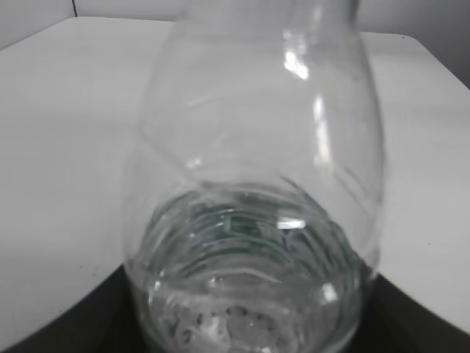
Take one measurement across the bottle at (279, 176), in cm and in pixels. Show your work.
True span ≈ 20.8 cm
Endpoints: (127, 176), (383, 176)
Apparent span = 383 - 127 = 256 px
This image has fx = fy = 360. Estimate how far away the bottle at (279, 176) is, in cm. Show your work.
Depth = focal length × true span / apparent span = 360 × 20.8 / 256 = 29.2 cm
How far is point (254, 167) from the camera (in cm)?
29.6
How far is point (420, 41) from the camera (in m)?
0.645
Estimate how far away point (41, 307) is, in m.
0.184
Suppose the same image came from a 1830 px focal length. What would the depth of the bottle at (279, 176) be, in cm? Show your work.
Depth = focal length × true span / apparent span = 1830 × 20.8 / 256 = 148.7 cm
